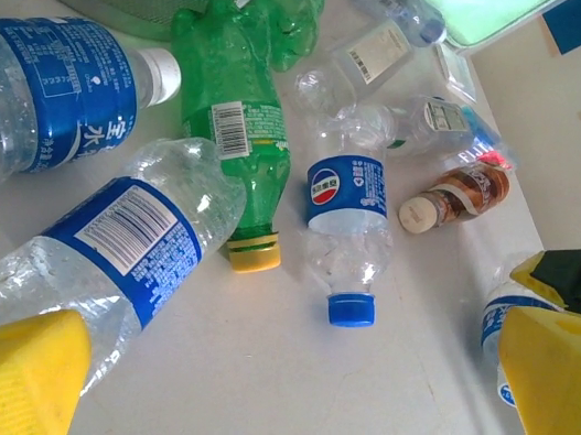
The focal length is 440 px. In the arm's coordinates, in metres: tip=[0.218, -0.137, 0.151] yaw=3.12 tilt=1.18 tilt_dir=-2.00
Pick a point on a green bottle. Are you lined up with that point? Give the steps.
Green bottle: pixel (221, 49)
Where the gripper would land, going straight down: (106, 375)
Error right in the picture: about 0.021 m
Error up in the picture: about 0.170 m
Picture right, in the arm's axes = (cos(yaw), sin(yaw)) = (cos(3.12), sin(3.12)) = (-1.000, 0.022)
Picture up, in the arm's axes = (-sin(yaw), cos(yaw)) = (-0.022, -1.000)
Move = error right * picture right + error up * picture up = 0.021 * (-1.000, 0.022) + 0.170 * (-0.022, -1.000) = (-0.025, -0.170) m
New position = tip + move = (0.218, -0.137) + (-0.025, -0.170) = (0.193, -0.307) m
Length of the move = sqrt((-0.025)^2 + (-0.170)^2) = 0.172 m
Lined up (within 0.02 m)? 0.172 >= 0.02, so no
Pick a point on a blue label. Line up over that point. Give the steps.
Blue label: pixel (129, 230)
Where the gripper would land, going straight down: (106, 375)
Error right in the picture: about -0.007 m (measured in the arm's xy plane; from this camera angle, the point appears right of the landing spot)
Error up in the picture: about 0.050 m
Picture right, in the arm's axes = (cos(yaw), sin(yaw)) = (cos(3.12), sin(3.12)) = (-1.000, 0.022)
Picture up, in the arm's axes = (-sin(yaw), cos(yaw)) = (-0.022, -1.000)
Move = error right * picture right + error up * picture up = -0.007 * (-1.000, 0.022) + 0.050 * (-0.022, -1.000) = (0.006, -0.050) m
New position = tip + move = (0.218, -0.137) + (0.006, -0.050) = (0.224, -0.187) m
Length of the move = sqrt(0.006^2 + (-0.050)^2) = 0.050 m
Lined up to begin with (within 0.02 m)? 0.050 >= 0.02, so no
